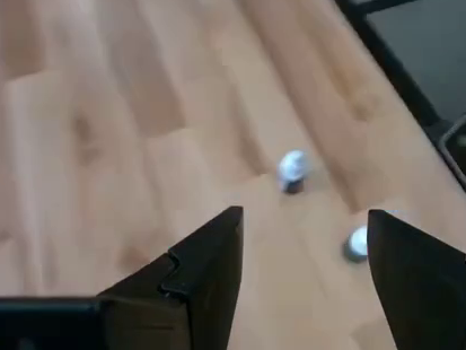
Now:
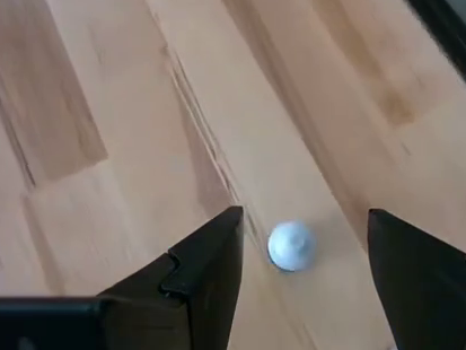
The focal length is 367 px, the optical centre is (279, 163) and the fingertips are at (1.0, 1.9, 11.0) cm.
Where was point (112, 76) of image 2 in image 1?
[192, 81]
